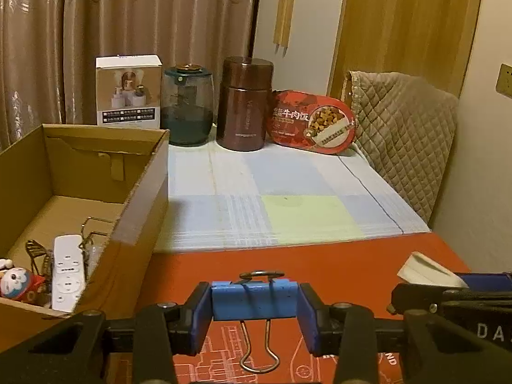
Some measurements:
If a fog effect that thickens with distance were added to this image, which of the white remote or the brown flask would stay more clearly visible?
the white remote

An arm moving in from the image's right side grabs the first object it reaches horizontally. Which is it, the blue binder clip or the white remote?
the blue binder clip

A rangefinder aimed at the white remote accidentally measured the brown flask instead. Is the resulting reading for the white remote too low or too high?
too high

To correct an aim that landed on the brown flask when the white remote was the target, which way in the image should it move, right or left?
left

